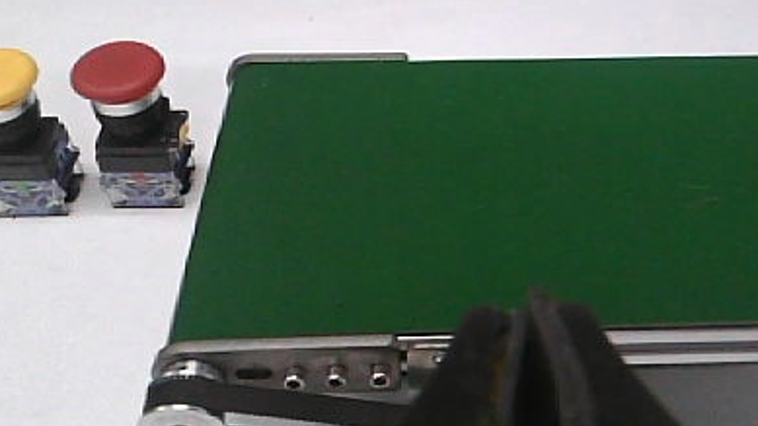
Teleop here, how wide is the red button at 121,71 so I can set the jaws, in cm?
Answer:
~3.7 cm
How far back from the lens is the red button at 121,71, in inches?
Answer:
~16.4 in
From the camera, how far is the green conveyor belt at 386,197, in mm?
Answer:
~373 mm
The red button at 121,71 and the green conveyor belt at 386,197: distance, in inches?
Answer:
~5.4 in
